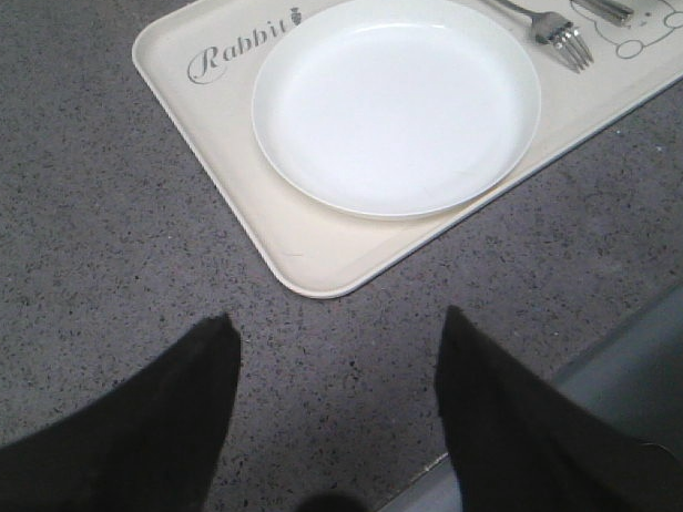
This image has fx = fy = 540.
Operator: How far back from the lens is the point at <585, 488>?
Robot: Looks like 2.7 in.
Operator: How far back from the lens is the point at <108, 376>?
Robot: Looks like 11.8 in.
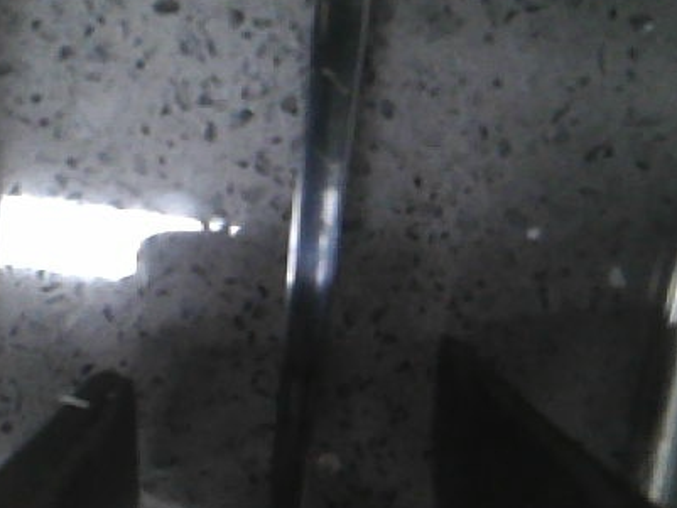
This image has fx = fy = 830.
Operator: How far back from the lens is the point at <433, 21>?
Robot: Looks like 4.6 in.
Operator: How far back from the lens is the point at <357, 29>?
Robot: Looks like 4.6 in.
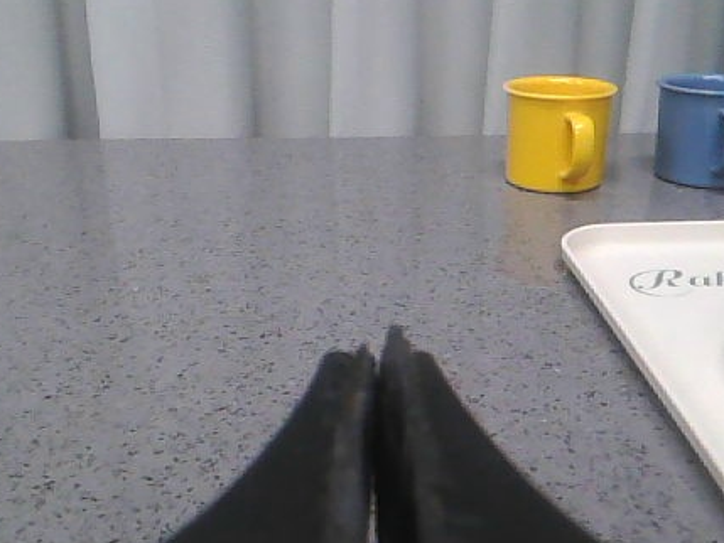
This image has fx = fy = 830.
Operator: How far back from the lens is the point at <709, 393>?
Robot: Looks like 12.2 in.
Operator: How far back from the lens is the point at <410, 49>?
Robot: Looks like 26.9 in.
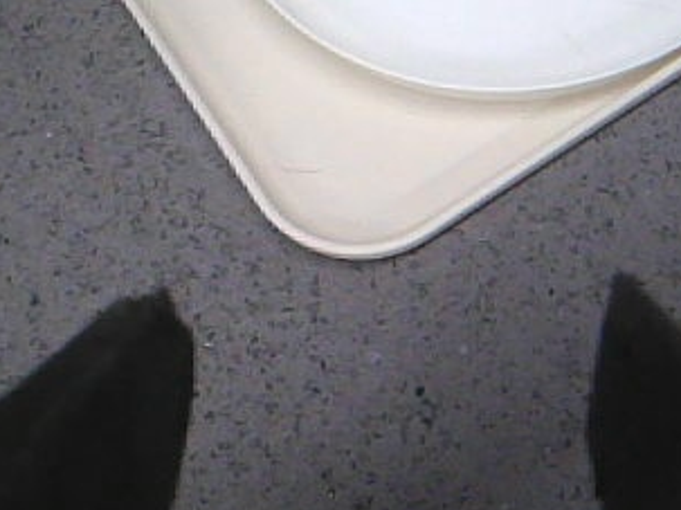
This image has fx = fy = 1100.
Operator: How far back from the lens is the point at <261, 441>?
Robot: Looks like 11.7 in.
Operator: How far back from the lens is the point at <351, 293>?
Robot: Looks like 12.1 in.
